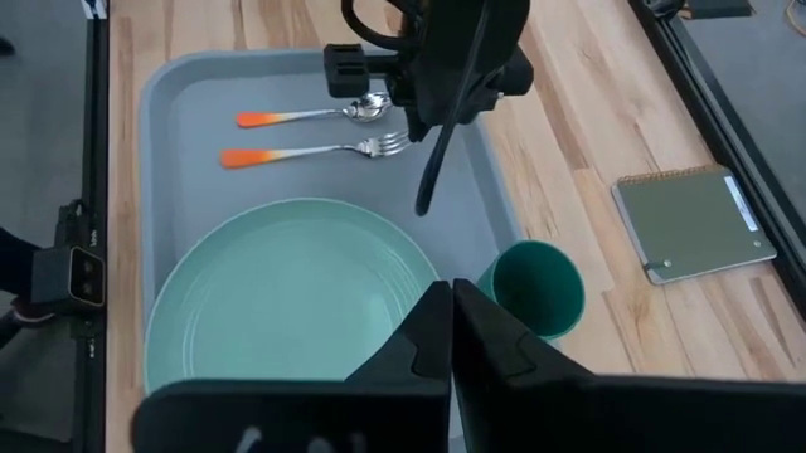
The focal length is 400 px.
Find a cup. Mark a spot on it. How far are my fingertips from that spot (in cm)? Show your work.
Where the fingertips would meet: pixel (446, 296), depth ≈ 10.9 cm
Cup: pixel (530, 281), depth ≈ 37.0 cm
Forward = object depth - fingertip depth = 37.0 - 10.9 = 26.1 cm
Right of the fingertips ≈ 10.3 cm
Down from the fingertips ≈ 3.0 cm
Total distance = sqrt(forward^2 + right^2 + down^2) = sqrt(26.1^2 + 10.3^2 + 3.0^2) = 28.2 cm
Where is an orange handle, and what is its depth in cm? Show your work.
Position in the image: (236, 157)
Edges: (221, 158), (272, 158)
Span in pixels = 272 - 221 = 51 px
True span ≈ 5.4 cm
Depth = focal length * true span / span in pixels = 400 * 5.4 / 51 = 42.4 cm
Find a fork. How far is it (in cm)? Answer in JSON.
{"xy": [379, 146], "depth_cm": 46.7}
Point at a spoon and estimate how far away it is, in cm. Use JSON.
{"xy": [368, 108], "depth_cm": 48.1}
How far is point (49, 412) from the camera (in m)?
0.99
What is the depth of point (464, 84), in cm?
26.9
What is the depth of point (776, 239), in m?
0.49
